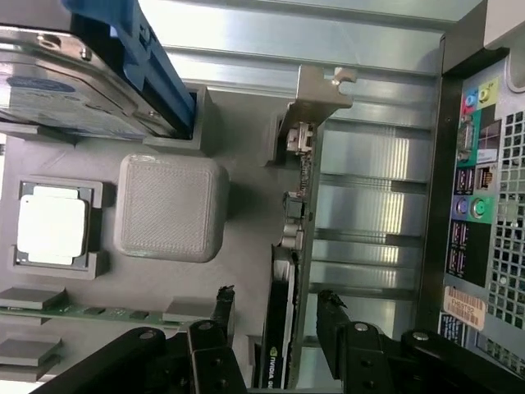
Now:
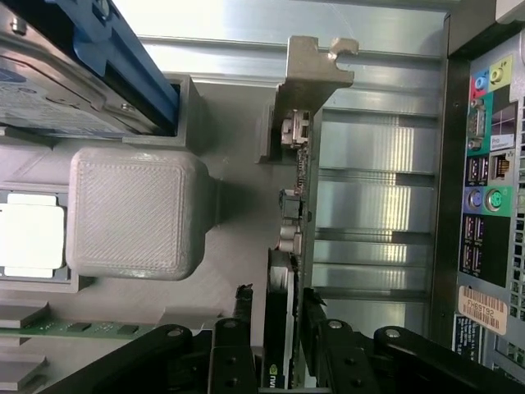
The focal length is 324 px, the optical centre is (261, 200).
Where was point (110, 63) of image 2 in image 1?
[146, 79]
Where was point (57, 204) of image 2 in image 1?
[79, 198]
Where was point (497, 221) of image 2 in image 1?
[480, 227]
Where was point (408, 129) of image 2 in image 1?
[403, 139]
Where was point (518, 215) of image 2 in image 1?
[498, 222]
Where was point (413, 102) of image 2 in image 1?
[408, 114]
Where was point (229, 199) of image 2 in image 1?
[236, 199]
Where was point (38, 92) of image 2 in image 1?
[80, 100]
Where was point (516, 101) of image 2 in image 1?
[500, 119]
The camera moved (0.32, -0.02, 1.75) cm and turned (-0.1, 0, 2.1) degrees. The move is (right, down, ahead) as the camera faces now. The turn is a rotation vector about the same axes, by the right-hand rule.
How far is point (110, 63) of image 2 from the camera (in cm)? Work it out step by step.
Same point in image 1: (146, 79)
Lens distortion: small
With the camera's turn undone = (146, 79) rotated by (0.1, 0, -2.1) degrees = (142, 83)
Shift in x = 142 - 110 = 32 px
Pixels from centre = 142 - 261 = -119 px
Depth = (focal length * move right - pixels from centre * move ahead) / shift = (324 * 0.32 - (-119) * 1.75) / 32 = (103.68 - (-208.25)) / 32 = 311.93 / 32 = 9.7 cm
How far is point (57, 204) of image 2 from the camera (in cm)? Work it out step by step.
Same point in image 1: (79, 198)
Lens distortion: small
With the camera's turn undone = (79, 198) rotated by (0.1, 0, -2.1) degrees = (79, 204)
Shift in x = 79 - 57 = 22 px
Pixels from centre = 79 - 261 = -182 px
Depth = (focal length * move right - pixels from centre * move ahead) / shift = (324 * 0.32 - (-182) * 1.75) / 22 = (103.68 - (-318.5)) / 22 = 422.18 / 22 = 19.2 cm
